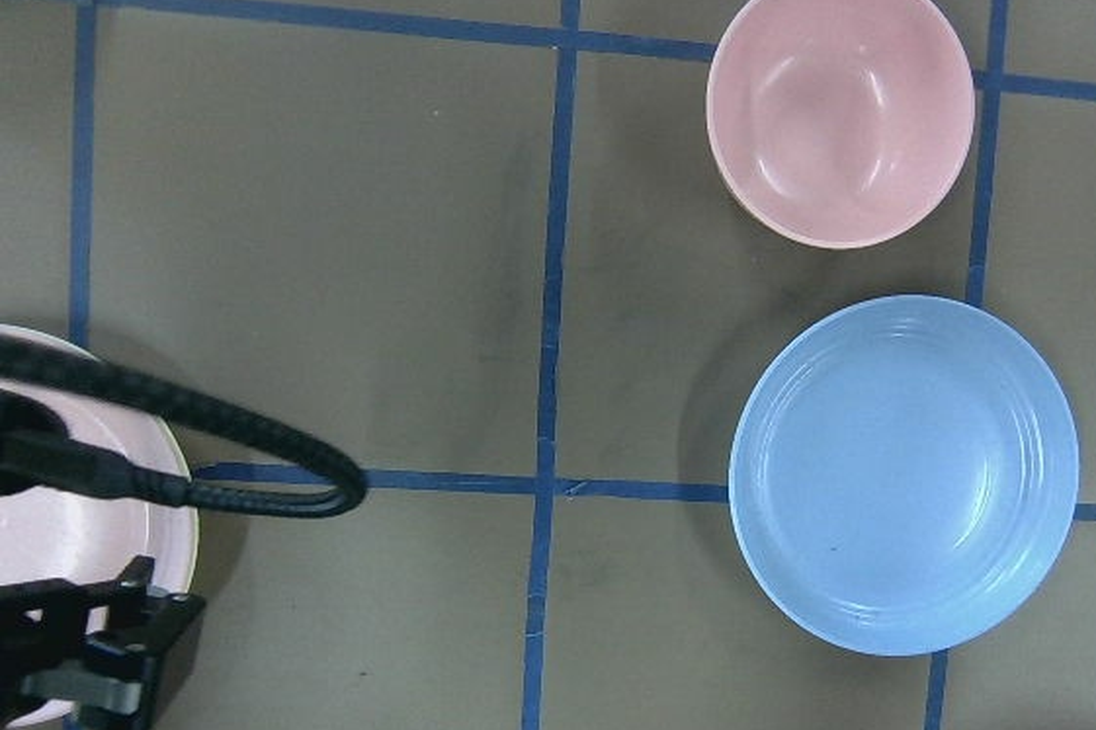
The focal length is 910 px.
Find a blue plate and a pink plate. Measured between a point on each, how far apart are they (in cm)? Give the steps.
Blue plate: pixel (905, 455), depth: about 52.1 cm
Pink plate: pixel (841, 86), depth: about 49.3 cm
Difference in the image plane: about 20.5 cm
Depth difference = 52.1 - 49.3 = 2.8 cm
Distance = sqrt(difference in the image plane^2 + depth difference^2) = sqrt(20.5^2 + 2.8^2) = 20.7 cm
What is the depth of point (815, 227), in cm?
47.7
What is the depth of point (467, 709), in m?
0.514
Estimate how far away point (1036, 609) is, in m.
0.542
